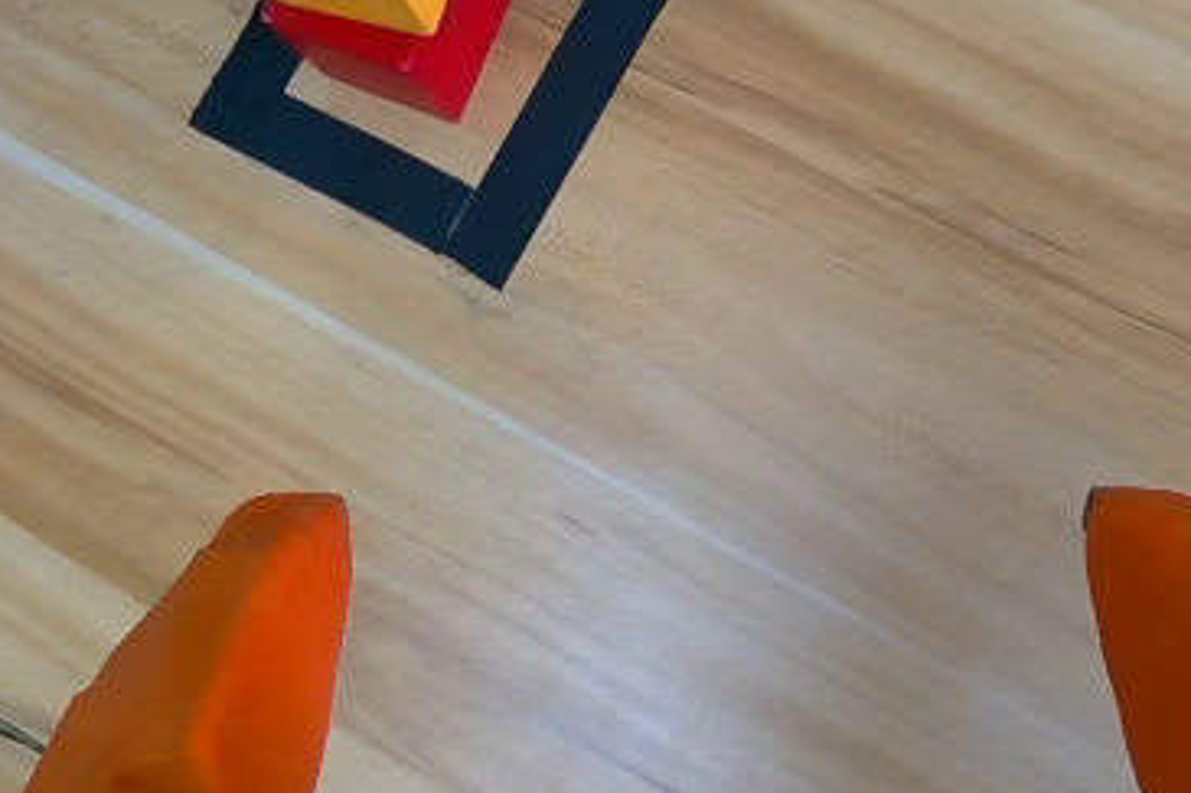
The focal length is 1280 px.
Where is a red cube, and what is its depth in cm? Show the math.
Position in the image: (419, 70)
Endpoints: (324, 72), (507, 12)
Size in the image = sqrt((507 - 324)^2 + (72 - 12)^2) = 193 px
Actual size ≈ 4.9 cm
Depth = focal length * actual size / size in the image = 1280 * 4.9 / 193 = 32.5 cm
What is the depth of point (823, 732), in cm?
31.5
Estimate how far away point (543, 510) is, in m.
0.329
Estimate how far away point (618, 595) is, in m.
0.325
